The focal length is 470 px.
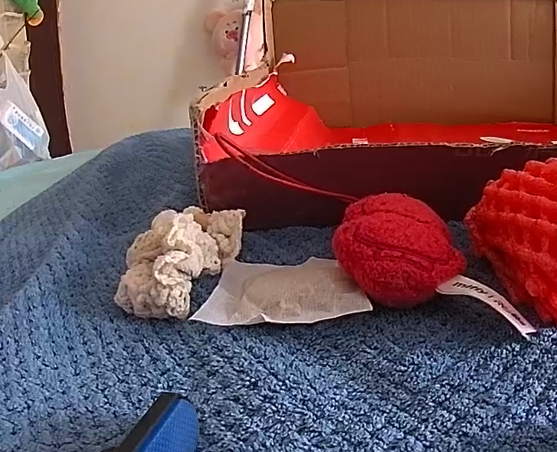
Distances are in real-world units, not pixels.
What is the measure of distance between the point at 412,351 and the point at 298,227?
0.11m

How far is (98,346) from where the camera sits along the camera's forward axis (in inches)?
5.86

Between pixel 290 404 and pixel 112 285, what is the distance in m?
0.11

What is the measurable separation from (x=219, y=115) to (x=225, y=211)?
0.179 feet

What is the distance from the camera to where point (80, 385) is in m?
0.13

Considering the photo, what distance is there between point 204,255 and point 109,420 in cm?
7.8

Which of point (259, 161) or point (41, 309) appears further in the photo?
point (259, 161)

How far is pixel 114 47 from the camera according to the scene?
1.45 metres

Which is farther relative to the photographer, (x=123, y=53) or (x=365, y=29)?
(x=123, y=53)

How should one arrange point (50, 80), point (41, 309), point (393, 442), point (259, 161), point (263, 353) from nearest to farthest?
point (393, 442) → point (263, 353) → point (41, 309) → point (259, 161) → point (50, 80)

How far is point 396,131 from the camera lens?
0.43 meters

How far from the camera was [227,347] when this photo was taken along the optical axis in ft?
0.47

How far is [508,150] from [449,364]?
110mm

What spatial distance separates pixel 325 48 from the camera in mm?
434

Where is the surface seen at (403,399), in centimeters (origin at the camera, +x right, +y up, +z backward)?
(3.1, -4.5, -11.4)

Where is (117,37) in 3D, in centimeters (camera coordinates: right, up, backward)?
(-56.4, 62.5, -143.9)

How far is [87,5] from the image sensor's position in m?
1.41

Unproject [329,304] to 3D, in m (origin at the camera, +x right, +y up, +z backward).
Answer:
(0.016, -0.026, -0.153)

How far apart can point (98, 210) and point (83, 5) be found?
146.2 centimetres

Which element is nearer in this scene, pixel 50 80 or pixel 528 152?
pixel 528 152

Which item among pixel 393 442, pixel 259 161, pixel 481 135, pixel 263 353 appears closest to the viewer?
pixel 393 442

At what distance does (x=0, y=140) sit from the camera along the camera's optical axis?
3.480ft

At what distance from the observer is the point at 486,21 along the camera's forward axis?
15.67 inches
